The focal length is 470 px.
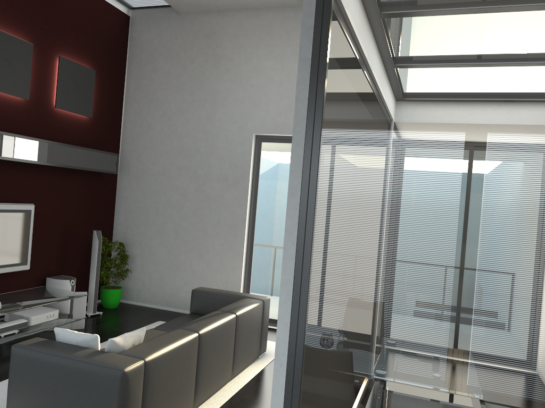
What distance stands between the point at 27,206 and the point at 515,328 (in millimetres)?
5540

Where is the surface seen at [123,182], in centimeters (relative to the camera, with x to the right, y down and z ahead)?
(-234, -34, 743)

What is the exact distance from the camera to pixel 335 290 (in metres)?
1.72

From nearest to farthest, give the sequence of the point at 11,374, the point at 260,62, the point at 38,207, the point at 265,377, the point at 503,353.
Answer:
the point at 503,353
the point at 11,374
the point at 265,377
the point at 38,207
the point at 260,62

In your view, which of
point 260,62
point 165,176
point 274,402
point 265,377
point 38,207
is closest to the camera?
point 274,402

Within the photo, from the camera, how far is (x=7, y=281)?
567 centimetres

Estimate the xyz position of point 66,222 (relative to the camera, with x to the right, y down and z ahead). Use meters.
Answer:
(-2.84, 0.25, 6.50)

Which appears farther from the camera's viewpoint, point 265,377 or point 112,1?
point 112,1

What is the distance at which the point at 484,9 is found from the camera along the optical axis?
1576mm

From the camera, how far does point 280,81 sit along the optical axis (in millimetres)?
6613

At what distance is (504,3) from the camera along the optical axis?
5.11 ft

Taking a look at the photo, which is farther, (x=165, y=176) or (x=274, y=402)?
(x=165, y=176)

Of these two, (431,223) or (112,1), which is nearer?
(431,223)

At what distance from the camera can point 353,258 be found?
5.58 ft

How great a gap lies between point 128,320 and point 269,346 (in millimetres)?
2045

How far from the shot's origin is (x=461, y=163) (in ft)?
5.22

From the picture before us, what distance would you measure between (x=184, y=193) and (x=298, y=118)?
216 inches

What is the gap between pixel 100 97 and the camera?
22.9 feet

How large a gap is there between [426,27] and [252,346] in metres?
3.99

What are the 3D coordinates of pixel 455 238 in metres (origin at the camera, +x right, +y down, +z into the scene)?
(0.62, 0.12, 1.59)

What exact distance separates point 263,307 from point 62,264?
3082mm

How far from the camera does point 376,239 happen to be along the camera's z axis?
1676 millimetres

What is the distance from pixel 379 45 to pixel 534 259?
35.0 inches
